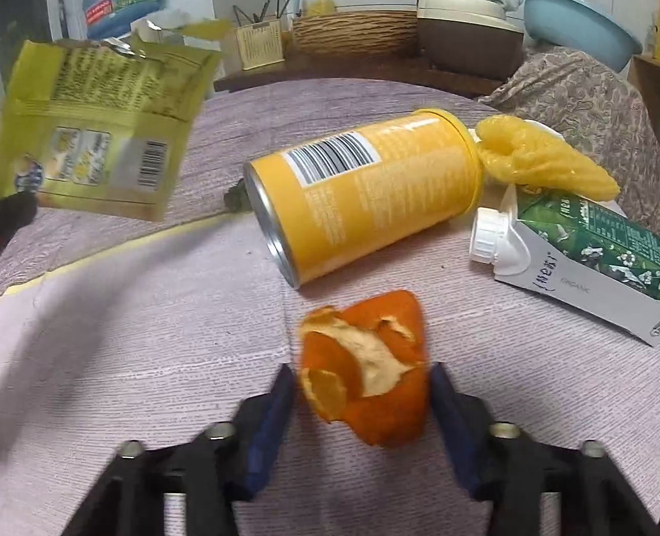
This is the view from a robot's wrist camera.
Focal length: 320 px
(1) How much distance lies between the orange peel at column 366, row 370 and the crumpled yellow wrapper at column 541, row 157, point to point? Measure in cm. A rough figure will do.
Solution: 11
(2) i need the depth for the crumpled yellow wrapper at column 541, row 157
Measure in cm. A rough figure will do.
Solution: 11
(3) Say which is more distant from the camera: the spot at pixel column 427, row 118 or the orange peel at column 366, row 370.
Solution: spot at pixel column 427, row 118
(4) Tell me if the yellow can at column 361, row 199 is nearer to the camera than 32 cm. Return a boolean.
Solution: true
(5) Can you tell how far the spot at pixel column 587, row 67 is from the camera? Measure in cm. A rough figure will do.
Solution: 39
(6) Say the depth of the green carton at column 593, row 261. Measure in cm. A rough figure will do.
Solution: 11
